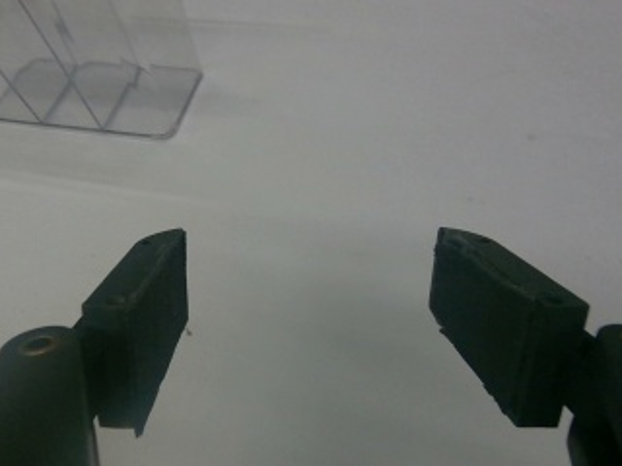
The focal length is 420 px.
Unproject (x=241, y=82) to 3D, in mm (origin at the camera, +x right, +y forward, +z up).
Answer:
(-42, 250, 90)

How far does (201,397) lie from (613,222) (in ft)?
0.619

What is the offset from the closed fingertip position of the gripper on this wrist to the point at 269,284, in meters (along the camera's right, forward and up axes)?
(-0.017, 0.071, -0.016)

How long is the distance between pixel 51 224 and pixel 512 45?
0.898ft

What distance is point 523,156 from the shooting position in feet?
0.702

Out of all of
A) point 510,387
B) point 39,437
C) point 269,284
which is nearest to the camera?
point 39,437

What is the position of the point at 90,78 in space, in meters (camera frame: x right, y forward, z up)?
(-0.111, 0.202, 0.078)

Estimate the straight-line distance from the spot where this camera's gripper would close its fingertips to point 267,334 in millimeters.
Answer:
72

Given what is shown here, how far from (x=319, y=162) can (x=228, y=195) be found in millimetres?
49

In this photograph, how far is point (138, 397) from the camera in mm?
68

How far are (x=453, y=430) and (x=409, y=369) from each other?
0.080ft

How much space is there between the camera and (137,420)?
0.068 metres

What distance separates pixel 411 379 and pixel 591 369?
0.330ft

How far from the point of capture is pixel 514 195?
20.3cm

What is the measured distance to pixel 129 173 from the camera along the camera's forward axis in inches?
8.60

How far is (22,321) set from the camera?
0.582 ft

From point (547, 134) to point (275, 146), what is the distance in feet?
0.446

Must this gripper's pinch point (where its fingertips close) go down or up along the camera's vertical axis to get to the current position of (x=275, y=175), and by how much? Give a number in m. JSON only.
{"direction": "up", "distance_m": 0.035}

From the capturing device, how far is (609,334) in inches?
2.74

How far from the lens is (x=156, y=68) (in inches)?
8.27

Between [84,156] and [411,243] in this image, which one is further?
[84,156]

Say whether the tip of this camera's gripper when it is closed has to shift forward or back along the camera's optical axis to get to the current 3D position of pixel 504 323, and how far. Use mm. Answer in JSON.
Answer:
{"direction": "back", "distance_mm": 34}

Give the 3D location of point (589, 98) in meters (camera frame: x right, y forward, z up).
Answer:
(0.143, 0.231, 0.070)

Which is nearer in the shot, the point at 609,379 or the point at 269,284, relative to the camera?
the point at 609,379

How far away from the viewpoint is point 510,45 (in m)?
0.254

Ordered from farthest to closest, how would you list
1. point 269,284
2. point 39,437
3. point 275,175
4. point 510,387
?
point 275,175
point 269,284
point 510,387
point 39,437

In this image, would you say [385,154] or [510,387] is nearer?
[510,387]
